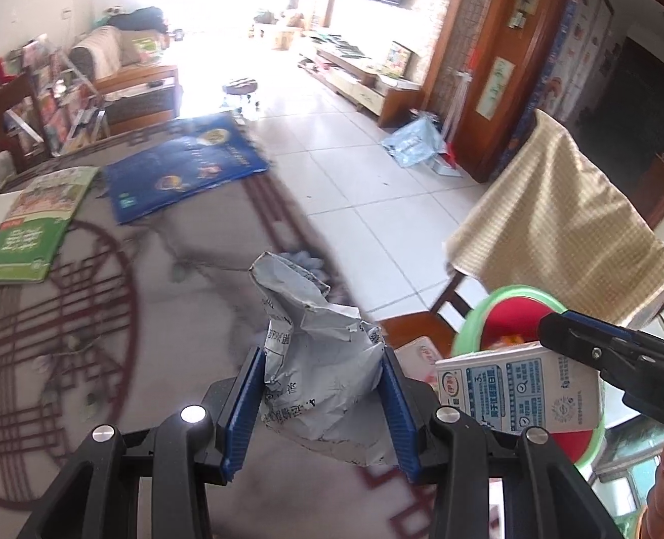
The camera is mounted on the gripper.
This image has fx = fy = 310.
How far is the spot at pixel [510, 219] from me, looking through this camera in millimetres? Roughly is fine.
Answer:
approximately 555 millimetres
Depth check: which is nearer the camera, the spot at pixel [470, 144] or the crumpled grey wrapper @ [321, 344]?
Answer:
the crumpled grey wrapper @ [321, 344]
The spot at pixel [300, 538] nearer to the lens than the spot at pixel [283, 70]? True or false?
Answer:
true
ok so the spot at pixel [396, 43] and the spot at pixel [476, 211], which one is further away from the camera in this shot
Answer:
the spot at pixel [396, 43]
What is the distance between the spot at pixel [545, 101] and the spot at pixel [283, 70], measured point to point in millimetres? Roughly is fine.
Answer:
approximately 2785 millimetres
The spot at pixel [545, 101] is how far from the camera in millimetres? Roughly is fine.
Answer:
approximately 1751 millimetres
